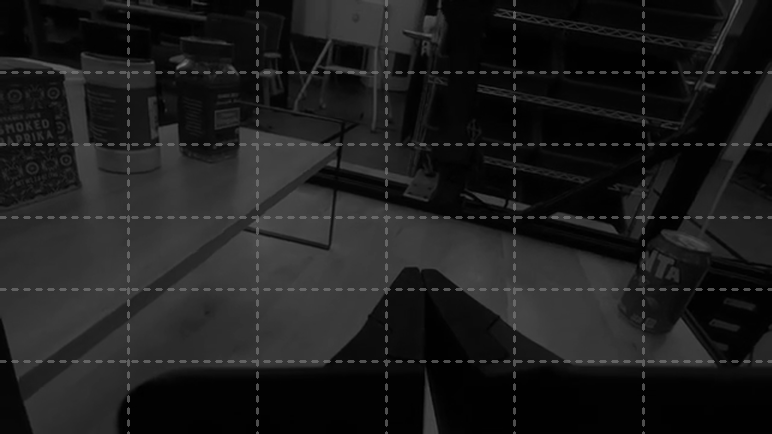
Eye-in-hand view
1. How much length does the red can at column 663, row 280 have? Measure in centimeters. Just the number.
13.5
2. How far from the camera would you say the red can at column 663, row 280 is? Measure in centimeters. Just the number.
48.0
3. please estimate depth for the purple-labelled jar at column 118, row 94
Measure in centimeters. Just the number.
29.7
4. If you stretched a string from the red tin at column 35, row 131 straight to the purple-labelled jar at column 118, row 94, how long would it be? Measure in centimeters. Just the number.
6.7
